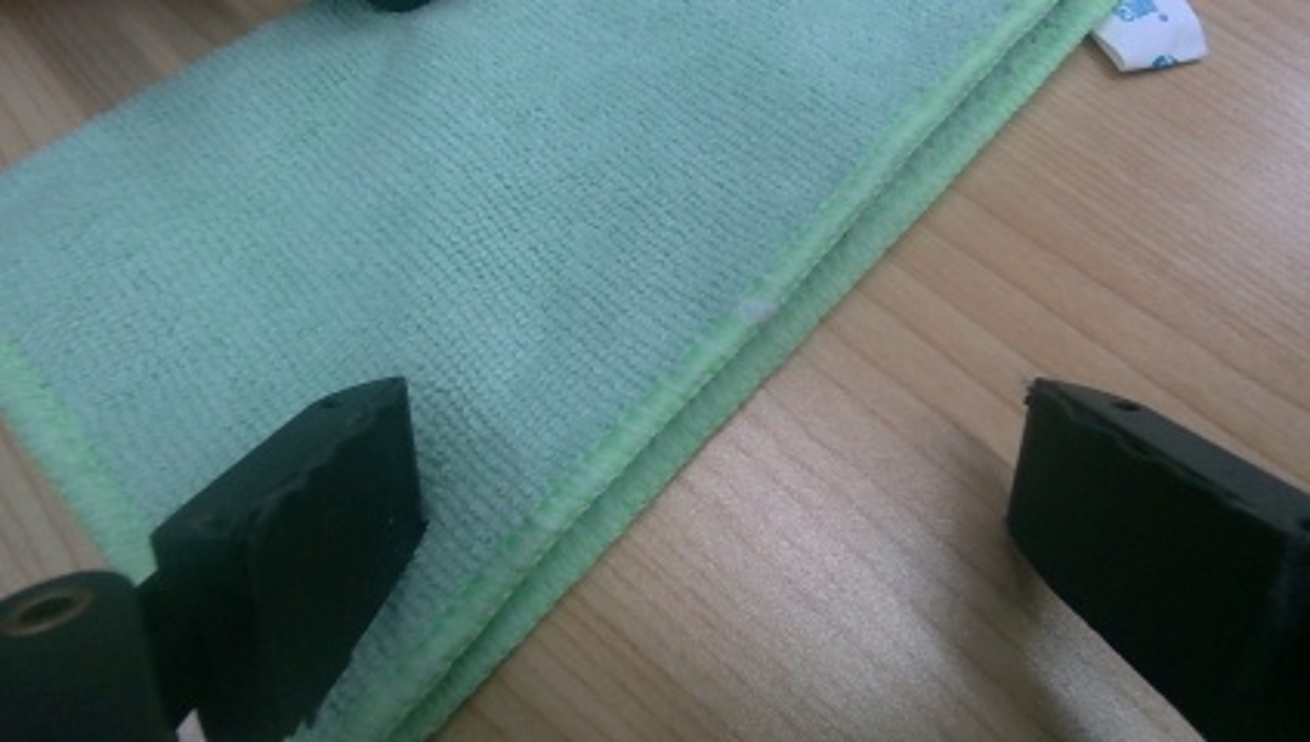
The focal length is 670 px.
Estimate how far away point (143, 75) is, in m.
0.14
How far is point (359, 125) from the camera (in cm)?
11.7
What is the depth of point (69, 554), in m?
0.09
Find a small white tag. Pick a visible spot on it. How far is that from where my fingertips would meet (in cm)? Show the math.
Where the fingertips would meet: pixel (707, 409), depth ≈ 11.2 cm
Small white tag: pixel (1150, 32), depth ≈ 13.6 cm
Forward = object depth - fingertip depth = 13.6 - 11.2 = 2.4 cm
Right of the fingertips ≈ 9.3 cm
Down from the fingertips ≈ -7.6 cm
Total distance = √(forward² + right² + down²) = √(2.4² + 9.3² + (-7.6)²) = 12.2 cm
